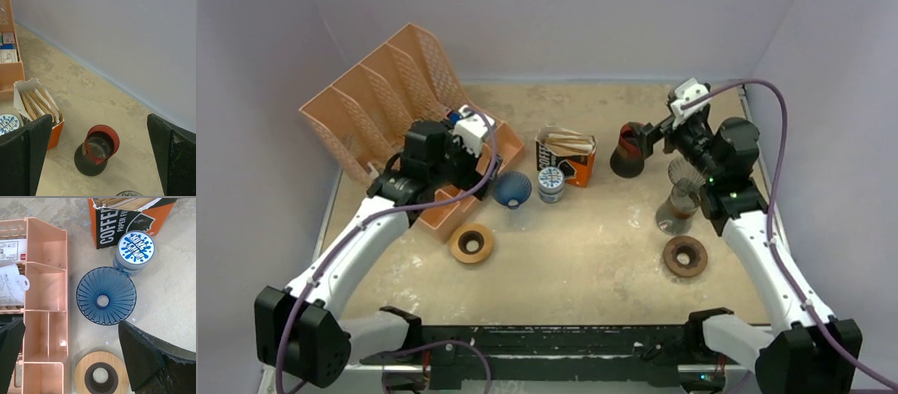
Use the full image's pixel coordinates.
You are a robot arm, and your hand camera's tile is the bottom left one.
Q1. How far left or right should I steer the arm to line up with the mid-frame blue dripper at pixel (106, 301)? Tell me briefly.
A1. Roughly 6.7 cm right for the mid-frame blue dripper at pixel (106, 301).

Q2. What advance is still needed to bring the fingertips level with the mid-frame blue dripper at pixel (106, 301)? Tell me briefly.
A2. I'd say 13.4 cm.

